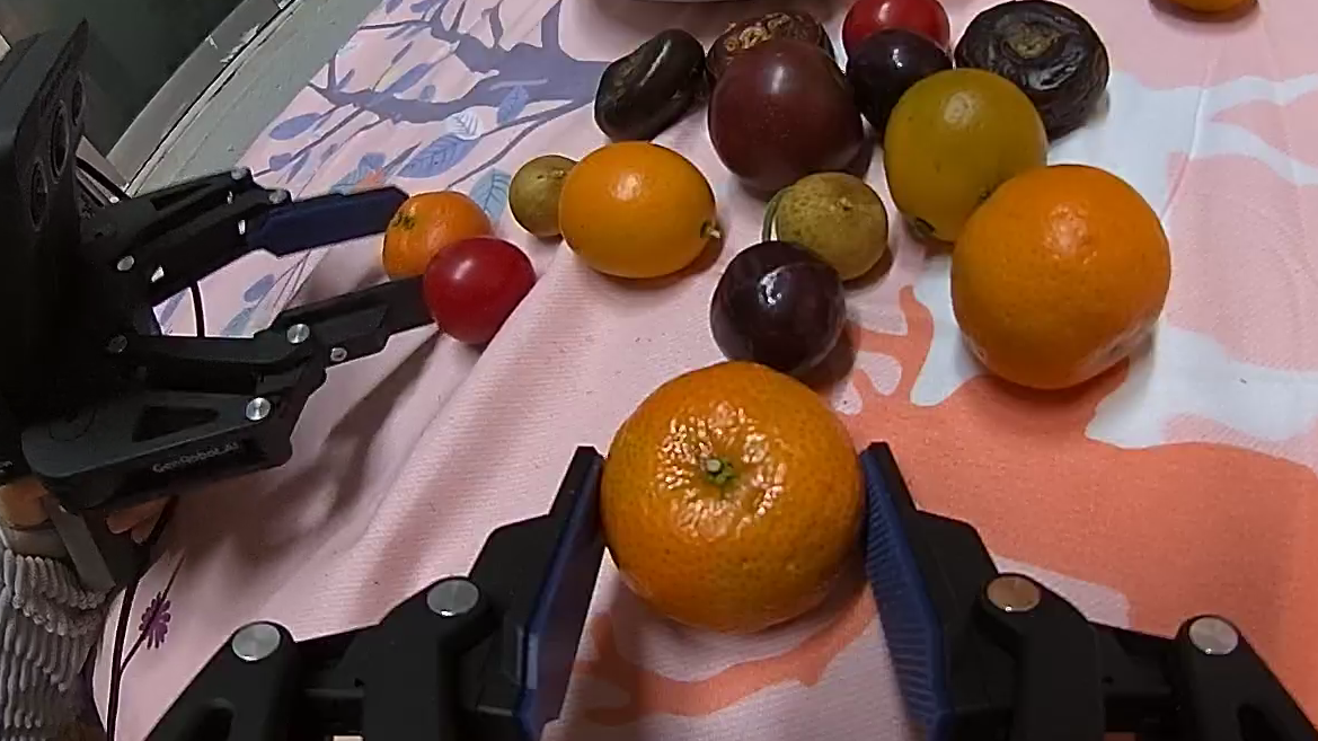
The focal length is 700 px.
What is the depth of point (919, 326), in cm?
14.4
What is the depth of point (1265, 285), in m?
0.113
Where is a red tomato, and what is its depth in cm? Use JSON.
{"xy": [478, 278], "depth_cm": 18.8}
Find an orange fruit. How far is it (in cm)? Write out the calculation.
Location: (730, 481)
Endpoints: (606, 536), (856, 461)
Span in the image = √((856 − 606)² + (536 − 461)²) = 261 px
True span ≈ 4.1 cm
Distance = focal length × true span / span in the image = 700 × 4.1 / 261 = 11.0 cm
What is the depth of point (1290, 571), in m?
0.082
